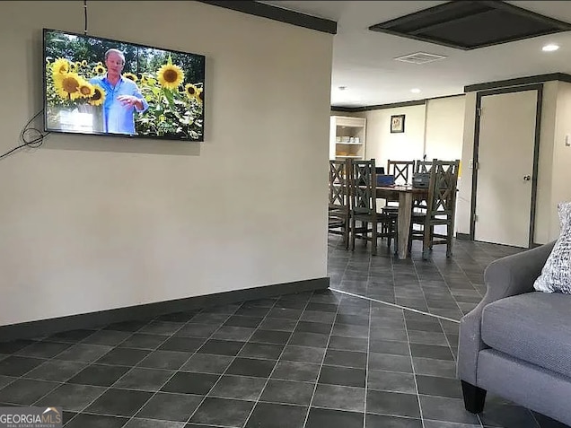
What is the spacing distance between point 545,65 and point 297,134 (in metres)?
3.34

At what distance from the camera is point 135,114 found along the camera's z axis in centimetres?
264

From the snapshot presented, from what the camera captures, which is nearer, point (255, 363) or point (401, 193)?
point (255, 363)

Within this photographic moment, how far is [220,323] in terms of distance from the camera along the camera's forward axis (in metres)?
3.00

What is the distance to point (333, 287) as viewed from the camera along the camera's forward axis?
156 inches

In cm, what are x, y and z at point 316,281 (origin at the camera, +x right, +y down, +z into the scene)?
(25, 55, 386)

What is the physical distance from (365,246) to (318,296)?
2453 millimetres

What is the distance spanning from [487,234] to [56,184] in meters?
5.58

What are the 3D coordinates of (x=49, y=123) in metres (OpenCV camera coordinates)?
(-1.24, -0.48, 2.51)

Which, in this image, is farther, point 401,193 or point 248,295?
point 401,193

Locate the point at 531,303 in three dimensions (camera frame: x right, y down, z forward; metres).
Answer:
(0.94, 0.34, 1.81)

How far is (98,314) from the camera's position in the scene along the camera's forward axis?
2.88 meters

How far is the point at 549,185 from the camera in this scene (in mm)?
5748

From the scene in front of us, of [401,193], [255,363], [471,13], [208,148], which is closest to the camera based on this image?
[471,13]

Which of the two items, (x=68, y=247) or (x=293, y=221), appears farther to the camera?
(x=293, y=221)

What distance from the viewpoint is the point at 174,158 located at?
122 inches

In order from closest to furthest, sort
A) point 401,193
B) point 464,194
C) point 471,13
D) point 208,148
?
point 471,13
point 208,148
point 401,193
point 464,194

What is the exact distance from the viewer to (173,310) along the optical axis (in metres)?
3.17

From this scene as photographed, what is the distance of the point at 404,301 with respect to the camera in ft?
11.9

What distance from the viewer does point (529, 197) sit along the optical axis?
5.96m

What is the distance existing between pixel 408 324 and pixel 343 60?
10.4 feet

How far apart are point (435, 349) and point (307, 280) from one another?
4.49 ft

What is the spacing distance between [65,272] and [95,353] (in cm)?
55
